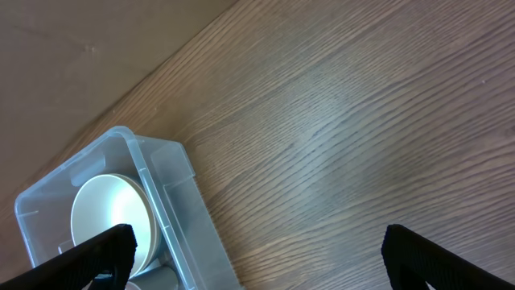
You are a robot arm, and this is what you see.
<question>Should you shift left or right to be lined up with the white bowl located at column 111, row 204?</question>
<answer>With the gripper as reference, the white bowl located at column 111, row 204 sits to the left.</answer>
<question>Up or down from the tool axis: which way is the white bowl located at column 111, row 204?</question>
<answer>To aim directly at the white bowl located at column 111, row 204, the end effector must shift, in its own frame, down.</answer>
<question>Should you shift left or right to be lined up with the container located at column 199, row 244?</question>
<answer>With the gripper as reference, the container sits to the left.</answer>
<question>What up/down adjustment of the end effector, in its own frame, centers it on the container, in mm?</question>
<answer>In gripper coordinates, the vertical delta from the gripper's pointing axis to the container is 240 mm down.</answer>
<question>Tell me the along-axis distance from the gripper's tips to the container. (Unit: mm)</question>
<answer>Ignoring sideways offset, the container is ahead of the fingertips along the tool axis by 232 mm.</answer>
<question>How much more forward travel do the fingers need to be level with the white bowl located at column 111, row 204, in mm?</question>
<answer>Only counting the approach direction, the white bowl located at column 111, row 204 is forward of the fingertip plane by 285 mm.</answer>
